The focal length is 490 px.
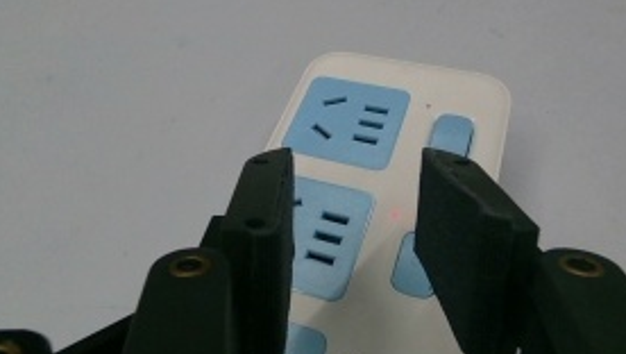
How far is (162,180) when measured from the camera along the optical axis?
0.627 feet

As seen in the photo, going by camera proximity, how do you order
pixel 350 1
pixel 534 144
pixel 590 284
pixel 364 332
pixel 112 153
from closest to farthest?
pixel 590 284
pixel 364 332
pixel 534 144
pixel 112 153
pixel 350 1

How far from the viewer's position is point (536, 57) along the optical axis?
201 mm

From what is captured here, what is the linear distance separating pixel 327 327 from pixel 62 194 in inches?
5.06

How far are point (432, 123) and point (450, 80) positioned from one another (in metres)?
0.020

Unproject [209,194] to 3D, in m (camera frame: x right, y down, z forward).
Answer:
(-0.038, 0.006, 0.185)

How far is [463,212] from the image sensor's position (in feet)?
0.277

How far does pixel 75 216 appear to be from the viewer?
187mm

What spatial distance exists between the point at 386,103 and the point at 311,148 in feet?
0.098

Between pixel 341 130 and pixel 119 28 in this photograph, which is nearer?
pixel 341 130

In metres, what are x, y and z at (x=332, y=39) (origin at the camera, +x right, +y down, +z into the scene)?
(0.009, -0.062, 0.224)

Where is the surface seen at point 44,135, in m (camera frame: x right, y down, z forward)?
(-0.116, -0.018, 0.213)

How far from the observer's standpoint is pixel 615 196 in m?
0.162

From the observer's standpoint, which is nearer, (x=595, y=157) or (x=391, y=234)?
(x=391, y=234)

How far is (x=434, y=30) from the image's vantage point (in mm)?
218

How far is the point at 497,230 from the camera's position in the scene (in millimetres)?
76

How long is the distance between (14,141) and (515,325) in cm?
21.4

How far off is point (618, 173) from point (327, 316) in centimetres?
11.6

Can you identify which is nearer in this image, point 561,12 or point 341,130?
point 341,130

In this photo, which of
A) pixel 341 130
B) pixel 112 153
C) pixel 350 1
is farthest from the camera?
pixel 350 1

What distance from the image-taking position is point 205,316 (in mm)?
64

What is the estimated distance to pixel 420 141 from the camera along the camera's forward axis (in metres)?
0.150
